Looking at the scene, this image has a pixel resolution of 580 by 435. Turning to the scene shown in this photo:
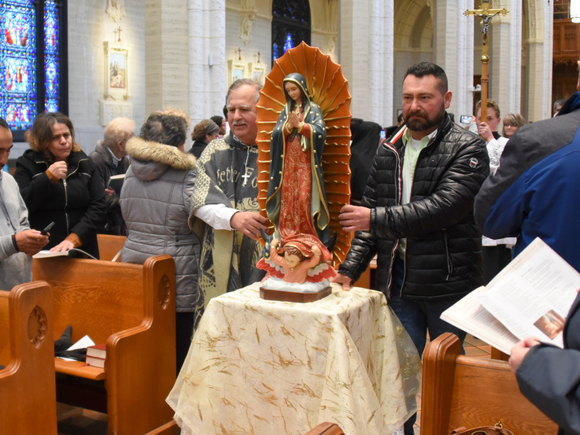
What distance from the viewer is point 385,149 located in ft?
9.20

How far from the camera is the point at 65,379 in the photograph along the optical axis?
144 inches

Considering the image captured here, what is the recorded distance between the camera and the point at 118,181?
16.3ft

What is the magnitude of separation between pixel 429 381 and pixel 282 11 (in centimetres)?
1733

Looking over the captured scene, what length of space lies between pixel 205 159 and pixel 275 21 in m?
15.4

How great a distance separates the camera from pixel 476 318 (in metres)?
1.48

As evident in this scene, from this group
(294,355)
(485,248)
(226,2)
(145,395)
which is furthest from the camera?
(226,2)

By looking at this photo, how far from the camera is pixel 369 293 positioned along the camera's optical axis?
265 cm

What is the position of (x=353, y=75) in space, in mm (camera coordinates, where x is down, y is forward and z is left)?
(-2783, 12494, -1244)

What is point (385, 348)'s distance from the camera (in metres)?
2.69

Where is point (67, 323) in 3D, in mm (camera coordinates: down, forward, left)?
(629, 3772, 1322)

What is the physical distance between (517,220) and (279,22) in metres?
16.9

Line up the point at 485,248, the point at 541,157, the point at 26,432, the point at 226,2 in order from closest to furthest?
1. the point at 541,157
2. the point at 26,432
3. the point at 485,248
4. the point at 226,2

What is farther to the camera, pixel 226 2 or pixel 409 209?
pixel 226 2

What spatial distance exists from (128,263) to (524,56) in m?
23.0

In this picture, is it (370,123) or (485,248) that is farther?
(485,248)

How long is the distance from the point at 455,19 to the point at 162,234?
1348 cm

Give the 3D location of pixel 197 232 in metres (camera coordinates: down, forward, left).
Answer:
(0.08, 3.26, 0.47)

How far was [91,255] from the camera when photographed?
398 centimetres

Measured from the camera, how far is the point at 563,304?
4.64 ft

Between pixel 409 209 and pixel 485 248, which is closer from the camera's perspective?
pixel 409 209

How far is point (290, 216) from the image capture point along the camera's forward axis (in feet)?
8.57

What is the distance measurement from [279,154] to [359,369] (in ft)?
3.00
